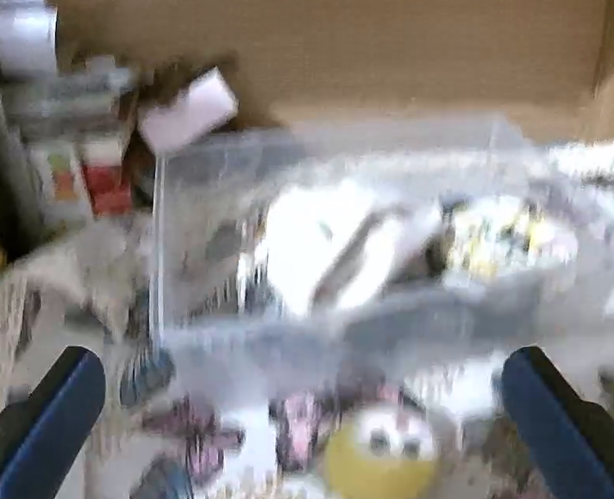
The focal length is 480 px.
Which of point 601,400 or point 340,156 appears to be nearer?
point 601,400

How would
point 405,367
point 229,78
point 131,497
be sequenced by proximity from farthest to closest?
point 229,78 → point 405,367 → point 131,497

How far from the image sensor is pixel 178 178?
32.2cm

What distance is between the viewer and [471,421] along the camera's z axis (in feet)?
0.76

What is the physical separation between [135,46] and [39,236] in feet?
0.59

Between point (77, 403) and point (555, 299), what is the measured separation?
23.6cm

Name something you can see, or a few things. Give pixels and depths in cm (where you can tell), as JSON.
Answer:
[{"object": "white cloth", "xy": [304, 225], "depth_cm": 21.8}, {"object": "clear plastic bin", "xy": [179, 257]}]

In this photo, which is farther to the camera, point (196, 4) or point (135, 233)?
point (196, 4)

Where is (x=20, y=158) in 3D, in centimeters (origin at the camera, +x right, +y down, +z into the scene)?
(-18.6, -5.6, 27.0)

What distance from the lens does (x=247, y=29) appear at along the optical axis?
381 millimetres

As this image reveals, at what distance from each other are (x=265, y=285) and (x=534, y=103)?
42.9 centimetres

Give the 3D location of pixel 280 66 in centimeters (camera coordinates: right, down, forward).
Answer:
(-2.3, -16.3, 40.8)

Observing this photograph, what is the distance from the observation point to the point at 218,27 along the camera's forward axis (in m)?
0.37

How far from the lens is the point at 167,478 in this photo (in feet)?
0.66

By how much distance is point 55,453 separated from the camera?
0.267 ft

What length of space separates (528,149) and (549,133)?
10.11 inches

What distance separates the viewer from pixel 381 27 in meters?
0.41

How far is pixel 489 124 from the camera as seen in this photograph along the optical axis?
1.133 feet
